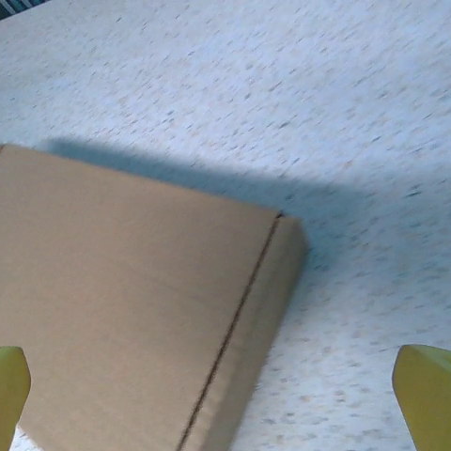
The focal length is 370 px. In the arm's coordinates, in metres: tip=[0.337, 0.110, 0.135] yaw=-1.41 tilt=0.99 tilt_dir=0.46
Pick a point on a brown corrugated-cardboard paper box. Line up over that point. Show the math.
Brown corrugated-cardboard paper box: at (141, 290)
Going straight down, the gripper lands at: (307, 390)
Gap right in the picture ≈ -0.073 m
Gap up in the picture ≈ 0.050 m
Picture right, in the arm's axes = (cos(yaw), sin(yaw)) = (cos(-1.41), sin(-1.41)) = (0.160, -0.987)
Picture up, in the arm's axes = (-sin(yaw), cos(yaw)) = (0.987, 0.160)
Move = gap right × picture right + gap up × picture up = -0.073 × (0.160, -0.987) + 0.050 × (0.987, 0.160) = (0.038, 0.080) m
Goal = tip + move = (0.337, 0.110) + (0.038, 0.080) = (0.375, 0.190) m
Distance to move = √(0.038² + 0.080²) = 0.089 m
Lined up to begin with (within 0.02 m)? 0.089 ≥ 0.02, so no
